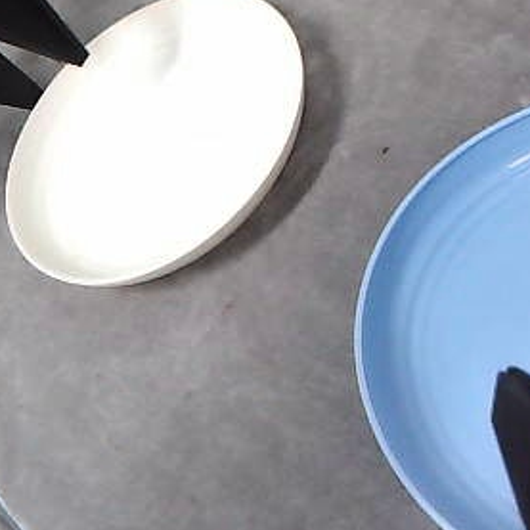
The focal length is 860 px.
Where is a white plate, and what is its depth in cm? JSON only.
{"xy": [154, 144], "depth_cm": 50.9}
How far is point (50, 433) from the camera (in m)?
0.447
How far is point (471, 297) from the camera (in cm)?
35.1
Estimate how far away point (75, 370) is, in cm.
46.0
